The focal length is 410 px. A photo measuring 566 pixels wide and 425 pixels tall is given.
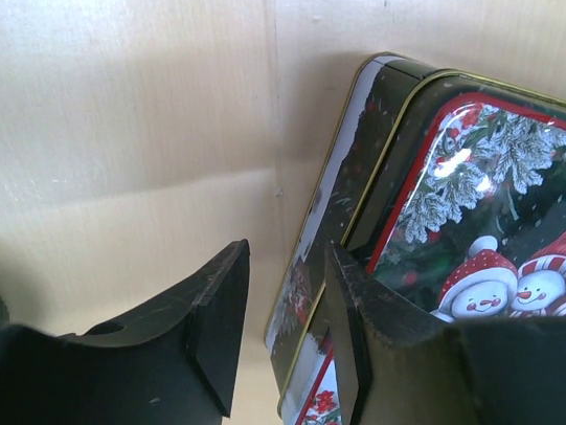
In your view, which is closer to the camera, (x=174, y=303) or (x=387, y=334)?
(x=387, y=334)

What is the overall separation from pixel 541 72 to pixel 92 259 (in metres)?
0.223

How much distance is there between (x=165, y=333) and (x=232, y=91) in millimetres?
112

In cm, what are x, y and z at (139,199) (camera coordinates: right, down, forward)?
(-6.0, -0.6, 17.3)

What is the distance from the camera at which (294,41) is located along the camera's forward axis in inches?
6.09

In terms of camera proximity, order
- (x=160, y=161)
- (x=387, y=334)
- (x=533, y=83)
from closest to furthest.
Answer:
(x=387, y=334), (x=160, y=161), (x=533, y=83)

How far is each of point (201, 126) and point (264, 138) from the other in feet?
0.086

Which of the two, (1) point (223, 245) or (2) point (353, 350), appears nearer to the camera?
(2) point (353, 350)

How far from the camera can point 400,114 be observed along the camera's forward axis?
133 millimetres

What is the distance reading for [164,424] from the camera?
0.071 meters

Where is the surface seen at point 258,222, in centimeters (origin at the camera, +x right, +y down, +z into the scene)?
(-1.1, 0.5, 19.2)

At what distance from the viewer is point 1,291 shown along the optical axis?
0.180 metres

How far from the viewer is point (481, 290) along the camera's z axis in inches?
6.04

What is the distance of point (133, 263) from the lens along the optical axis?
0.188 m

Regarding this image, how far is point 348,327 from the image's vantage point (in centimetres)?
8.2

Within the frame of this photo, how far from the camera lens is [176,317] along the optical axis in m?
0.082

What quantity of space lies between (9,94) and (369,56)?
0.436 ft

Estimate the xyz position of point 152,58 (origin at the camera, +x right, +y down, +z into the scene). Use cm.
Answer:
(-4.7, -5.5, 14.7)

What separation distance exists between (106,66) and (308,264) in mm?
112

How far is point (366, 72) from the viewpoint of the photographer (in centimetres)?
16.0

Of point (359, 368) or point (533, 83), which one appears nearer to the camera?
point (359, 368)

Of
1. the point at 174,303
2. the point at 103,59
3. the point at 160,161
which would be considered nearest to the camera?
the point at 174,303

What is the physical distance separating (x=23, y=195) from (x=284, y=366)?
0.437ft
